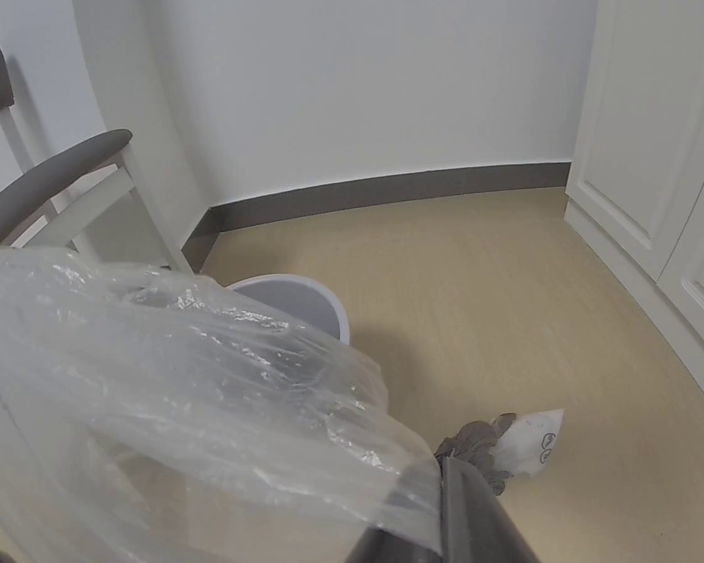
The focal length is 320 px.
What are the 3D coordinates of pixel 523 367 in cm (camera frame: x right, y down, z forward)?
(29.2, 15.0, 49.4)

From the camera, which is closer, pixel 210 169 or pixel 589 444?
pixel 589 444

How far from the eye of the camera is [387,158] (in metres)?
0.919

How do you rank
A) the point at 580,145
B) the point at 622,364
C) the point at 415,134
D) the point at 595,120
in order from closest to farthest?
the point at 622,364, the point at 595,120, the point at 580,145, the point at 415,134

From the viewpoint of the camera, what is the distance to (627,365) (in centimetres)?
43.2

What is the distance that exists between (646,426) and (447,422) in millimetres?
335

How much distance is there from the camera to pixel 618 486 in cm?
30.2

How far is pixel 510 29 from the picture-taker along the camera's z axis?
656 millimetres

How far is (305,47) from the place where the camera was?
0.728 meters

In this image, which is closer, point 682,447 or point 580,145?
point 682,447

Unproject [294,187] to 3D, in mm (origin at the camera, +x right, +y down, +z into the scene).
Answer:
(-179, -281, 979)

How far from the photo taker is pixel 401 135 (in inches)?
34.39

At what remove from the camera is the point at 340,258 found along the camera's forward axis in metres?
0.836

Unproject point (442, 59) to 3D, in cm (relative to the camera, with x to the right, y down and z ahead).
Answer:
(20.7, -58.6, 73.1)

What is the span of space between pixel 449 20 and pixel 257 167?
652mm

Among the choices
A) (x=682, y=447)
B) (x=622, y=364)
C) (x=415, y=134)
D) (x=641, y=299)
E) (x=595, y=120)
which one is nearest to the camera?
(x=682, y=447)

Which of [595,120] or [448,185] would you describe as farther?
[448,185]

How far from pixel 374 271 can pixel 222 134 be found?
22.80 inches

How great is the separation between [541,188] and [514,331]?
0.668 metres

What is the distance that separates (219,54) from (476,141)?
0.744 m

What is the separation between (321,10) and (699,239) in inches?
36.88

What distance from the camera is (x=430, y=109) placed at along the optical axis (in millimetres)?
822

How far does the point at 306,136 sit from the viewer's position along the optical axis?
88.1 centimetres
